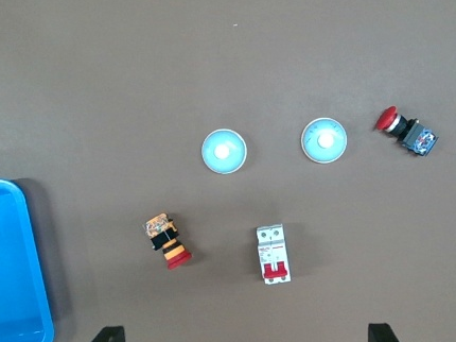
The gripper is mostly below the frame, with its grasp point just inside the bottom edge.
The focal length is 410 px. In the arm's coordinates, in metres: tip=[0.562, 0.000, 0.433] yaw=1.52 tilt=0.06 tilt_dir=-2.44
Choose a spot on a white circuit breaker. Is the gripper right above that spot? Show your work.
White circuit breaker: pixel (275, 266)
Spot straight below the gripper: (276, 201)
Gap right in the image: about -0.002 m
Gap up in the image: about -0.078 m
Image right, in the arm's axes = (cos(yaw), sin(yaw)) = (cos(1.52), sin(1.52)) = (0.051, 0.999)
Image up, in the arm's axes = (-sin(yaw), cos(yaw)) = (-0.999, 0.051)
Move = gap right * image right + gap up * image up = -0.002 * (0.051, 0.999) + (-0.078) * (-0.999, 0.051) = (0.078, -0.006) m
New position = tip + move = (0.562, 0.000) + (0.078, -0.006) = (0.640, -0.006) m
Length of the move = sqrt(0.078^2 + (-0.006)^2) = 0.078 m
Lined up (within 0.02 m)? 0.078 >= 0.02, so no
